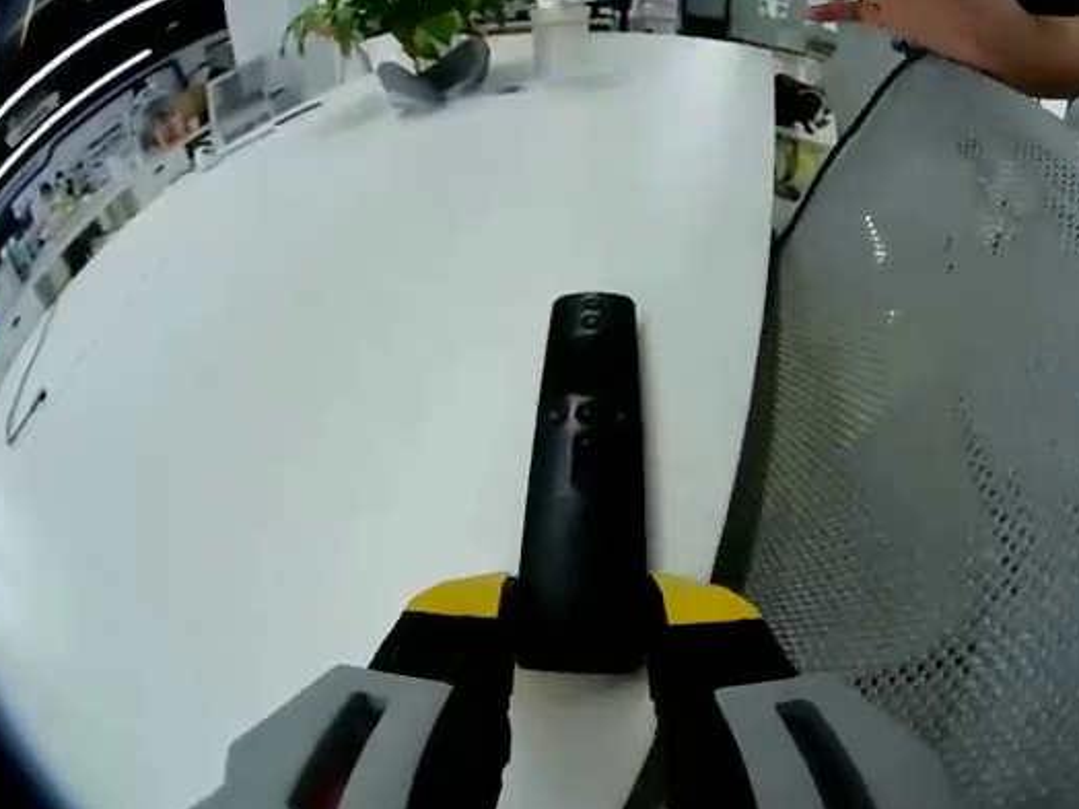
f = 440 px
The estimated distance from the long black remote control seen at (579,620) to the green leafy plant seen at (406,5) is 71.6 centimeters.
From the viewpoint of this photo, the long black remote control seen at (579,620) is 9.6 centimeters away.
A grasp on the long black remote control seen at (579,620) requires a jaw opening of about 3.5 centimeters.
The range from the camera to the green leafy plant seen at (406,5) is 43.2 centimeters.
